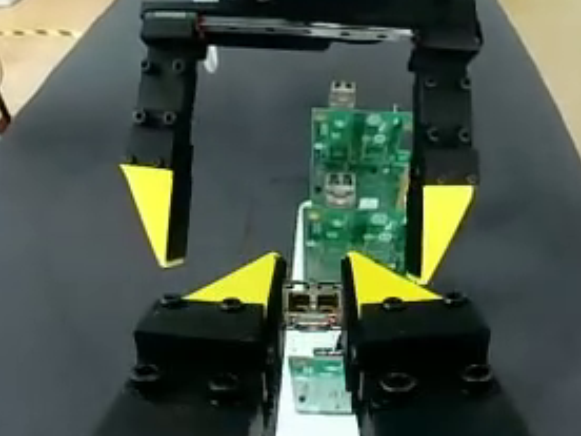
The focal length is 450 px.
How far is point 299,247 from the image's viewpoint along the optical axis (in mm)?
379

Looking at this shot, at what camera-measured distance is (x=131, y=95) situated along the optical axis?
0.506m

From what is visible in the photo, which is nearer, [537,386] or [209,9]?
[209,9]

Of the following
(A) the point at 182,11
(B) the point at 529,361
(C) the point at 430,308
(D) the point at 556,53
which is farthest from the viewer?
(D) the point at 556,53

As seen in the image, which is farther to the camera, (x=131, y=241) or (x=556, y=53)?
(x=556, y=53)

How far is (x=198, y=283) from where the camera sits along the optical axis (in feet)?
1.174

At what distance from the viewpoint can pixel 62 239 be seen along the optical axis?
381mm

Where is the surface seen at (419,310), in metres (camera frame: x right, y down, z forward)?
(0.028, 0.022, 0.096)

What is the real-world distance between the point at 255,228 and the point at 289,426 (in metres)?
0.175

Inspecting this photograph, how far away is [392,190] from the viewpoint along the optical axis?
0.312 m

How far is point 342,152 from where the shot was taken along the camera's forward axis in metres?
0.286

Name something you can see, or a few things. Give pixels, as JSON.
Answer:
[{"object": "module", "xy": [312, 308]}]

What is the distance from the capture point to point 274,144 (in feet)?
1.484

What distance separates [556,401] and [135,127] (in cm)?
33.1

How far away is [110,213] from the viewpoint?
40.0 centimetres

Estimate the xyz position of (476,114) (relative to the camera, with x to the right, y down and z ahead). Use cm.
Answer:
(21.4, -11.2, 46.9)

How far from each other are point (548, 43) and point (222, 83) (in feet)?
6.763

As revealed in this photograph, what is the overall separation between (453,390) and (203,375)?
4.9cm
